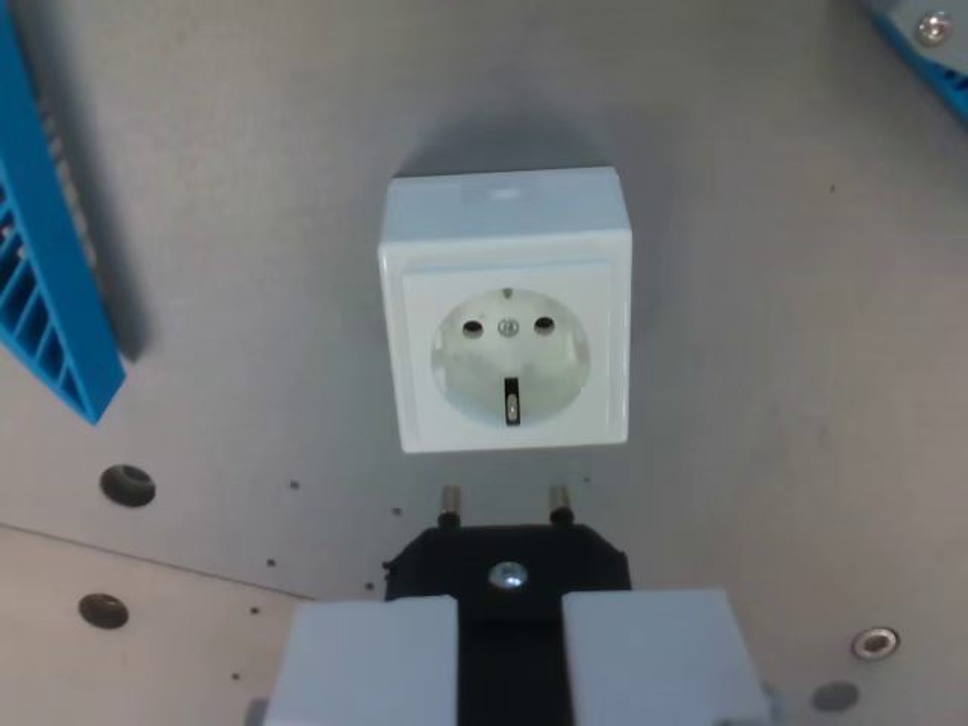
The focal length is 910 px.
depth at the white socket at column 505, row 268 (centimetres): 21
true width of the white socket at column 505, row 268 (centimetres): 6
